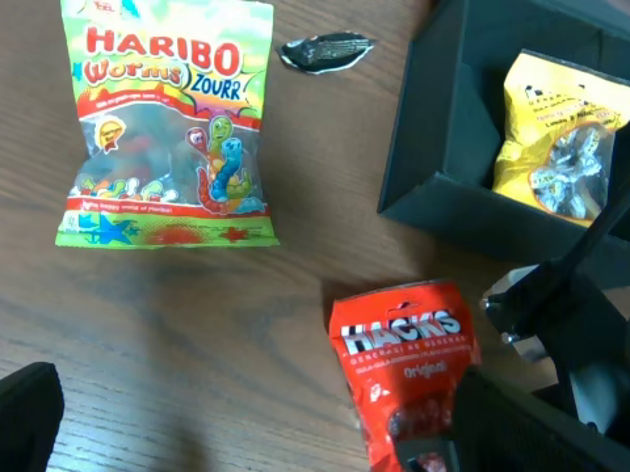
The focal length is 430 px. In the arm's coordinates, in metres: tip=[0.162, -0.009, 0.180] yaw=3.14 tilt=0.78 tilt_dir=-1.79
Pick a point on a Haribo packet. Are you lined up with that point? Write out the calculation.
Haribo packet: pixel (570, 102)
Spot straight below the gripper: (190, 374)
Gap right in the image ≈ 0.295 m
Gap up in the image ≈ 0.214 m
Image right, in the arm's axes = (cos(yaw), sin(yaw)) = (cos(3.14), sin(3.14)) = (-1.000, 0.002)
Image up, in the arm's axes = (-sin(yaw), cos(yaw)) = (-0.002, -1.000)
Move = gap right × image right + gap up × image up = 0.295 × (-1.000, 0.002) + 0.214 × (-0.002, -1.000) = (-0.295, -0.213) m
New position = tip + move = (0.162, -0.009) + (-0.295, -0.213) = (-0.133, -0.222) m
Distance to move = √((-0.295)² + (-0.213)²) = 0.364 m
Lined up (within 0.02 m)? 0.364 ≥ 0.02, so no
